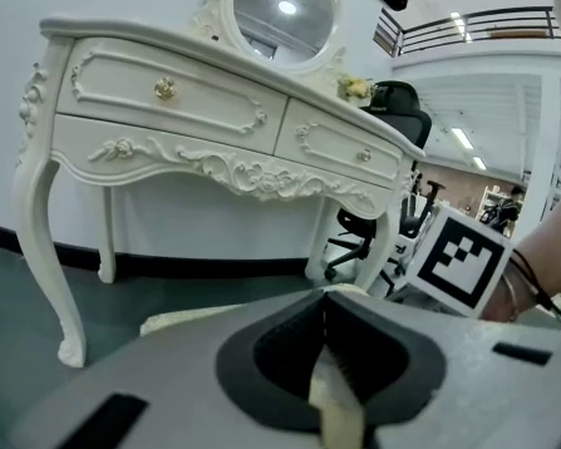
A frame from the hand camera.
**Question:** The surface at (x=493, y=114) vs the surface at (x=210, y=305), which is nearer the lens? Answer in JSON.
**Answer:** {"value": "surface at (x=210, y=305)"}

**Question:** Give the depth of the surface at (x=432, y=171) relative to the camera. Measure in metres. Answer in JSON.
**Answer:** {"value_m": 4.78}

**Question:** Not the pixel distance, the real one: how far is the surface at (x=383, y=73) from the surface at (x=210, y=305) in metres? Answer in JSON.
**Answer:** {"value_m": 3.77}

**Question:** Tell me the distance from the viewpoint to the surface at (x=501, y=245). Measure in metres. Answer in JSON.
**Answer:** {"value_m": 0.07}

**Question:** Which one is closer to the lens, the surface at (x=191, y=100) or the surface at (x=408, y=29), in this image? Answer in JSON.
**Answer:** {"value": "surface at (x=191, y=100)"}

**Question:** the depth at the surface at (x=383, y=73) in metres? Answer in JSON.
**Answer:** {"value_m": 2.25}

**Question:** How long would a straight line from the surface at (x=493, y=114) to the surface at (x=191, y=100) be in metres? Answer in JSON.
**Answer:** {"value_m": 4.47}

